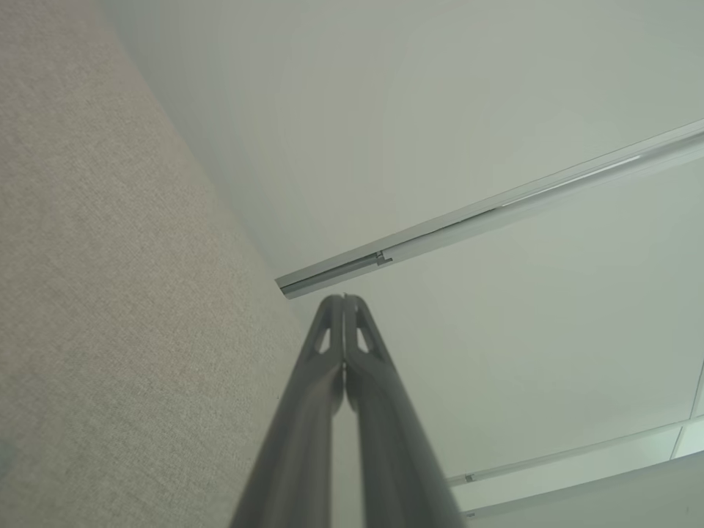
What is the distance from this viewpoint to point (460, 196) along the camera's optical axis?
0.709m

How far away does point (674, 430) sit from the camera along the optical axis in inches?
45.28

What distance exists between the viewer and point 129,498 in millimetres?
163

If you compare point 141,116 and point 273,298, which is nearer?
point 141,116

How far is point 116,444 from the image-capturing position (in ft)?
0.548

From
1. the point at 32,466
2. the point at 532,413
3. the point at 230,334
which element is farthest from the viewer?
the point at 532,413

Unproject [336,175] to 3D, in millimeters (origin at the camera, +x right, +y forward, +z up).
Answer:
(-30, 660, 160)

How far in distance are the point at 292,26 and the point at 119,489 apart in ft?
1.905

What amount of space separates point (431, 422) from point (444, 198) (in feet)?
2.246

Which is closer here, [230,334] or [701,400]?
[230,334]

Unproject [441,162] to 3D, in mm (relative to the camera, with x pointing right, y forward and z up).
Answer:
(161, 670, 186)

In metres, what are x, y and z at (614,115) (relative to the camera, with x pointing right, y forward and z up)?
(0.456, 0.629, 0.258)

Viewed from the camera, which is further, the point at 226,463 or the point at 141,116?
the point at 141,116

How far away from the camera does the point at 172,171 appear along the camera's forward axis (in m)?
0.317

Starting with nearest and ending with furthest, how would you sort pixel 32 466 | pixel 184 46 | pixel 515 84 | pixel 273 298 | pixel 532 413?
pixel 32 466, pixel 273 298, pixel 184 46, pixel 515 84, pixel 532 413

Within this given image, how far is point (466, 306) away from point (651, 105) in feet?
1.634

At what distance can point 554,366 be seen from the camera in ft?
3.092

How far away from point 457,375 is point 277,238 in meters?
0.601

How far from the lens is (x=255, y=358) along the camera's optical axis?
32.0cm

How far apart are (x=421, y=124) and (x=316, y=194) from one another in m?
0.220

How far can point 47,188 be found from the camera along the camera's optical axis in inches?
7.27

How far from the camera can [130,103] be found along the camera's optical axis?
29.6cm
